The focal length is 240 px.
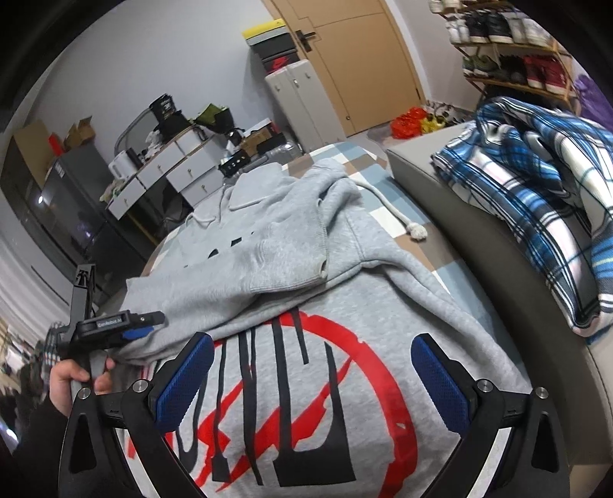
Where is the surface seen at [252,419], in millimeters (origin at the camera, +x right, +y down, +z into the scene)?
(-50, 126, 160)

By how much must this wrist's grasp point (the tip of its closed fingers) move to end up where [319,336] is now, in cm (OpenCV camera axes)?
(0.4, 2.4, 6.6)

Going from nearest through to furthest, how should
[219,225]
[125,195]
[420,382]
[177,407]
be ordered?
1. [177,407]
2. [420,382]
3. [219,225]
4. [125,195]

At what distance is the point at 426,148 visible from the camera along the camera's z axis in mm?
240

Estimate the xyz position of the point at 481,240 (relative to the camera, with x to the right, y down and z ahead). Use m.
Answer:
(0.134, -0.020, 0.153)

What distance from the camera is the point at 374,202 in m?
0.294

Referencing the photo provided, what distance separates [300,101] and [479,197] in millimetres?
1283

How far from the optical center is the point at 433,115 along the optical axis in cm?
110.6

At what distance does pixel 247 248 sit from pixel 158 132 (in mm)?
1498

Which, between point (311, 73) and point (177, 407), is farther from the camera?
point (311, 73)

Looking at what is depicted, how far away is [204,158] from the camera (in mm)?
1204

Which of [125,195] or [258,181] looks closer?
[258,181]

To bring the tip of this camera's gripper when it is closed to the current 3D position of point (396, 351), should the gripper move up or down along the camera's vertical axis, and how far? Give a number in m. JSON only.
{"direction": "down", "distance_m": 0.027}

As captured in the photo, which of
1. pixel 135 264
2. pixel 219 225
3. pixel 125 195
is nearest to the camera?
pixel 219 225

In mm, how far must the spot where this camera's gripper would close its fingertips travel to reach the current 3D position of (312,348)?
70

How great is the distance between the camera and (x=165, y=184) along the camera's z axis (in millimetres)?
1554

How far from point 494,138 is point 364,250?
0.158 meters

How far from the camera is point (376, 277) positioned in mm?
206

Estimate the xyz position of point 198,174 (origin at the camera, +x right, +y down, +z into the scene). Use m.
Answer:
(-0.711, -0.563, 1.255)

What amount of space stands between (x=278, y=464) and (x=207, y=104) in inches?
74.39

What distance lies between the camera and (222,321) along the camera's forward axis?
0.772ft

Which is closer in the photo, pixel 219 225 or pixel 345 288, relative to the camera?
pixel 345 288

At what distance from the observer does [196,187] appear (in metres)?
1.314

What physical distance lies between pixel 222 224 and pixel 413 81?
6.431 ft

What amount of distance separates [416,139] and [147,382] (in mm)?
352

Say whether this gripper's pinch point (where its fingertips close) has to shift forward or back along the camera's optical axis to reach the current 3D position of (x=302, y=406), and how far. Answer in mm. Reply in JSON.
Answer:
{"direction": "forward", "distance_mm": 28}

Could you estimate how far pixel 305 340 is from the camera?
7.84 inches
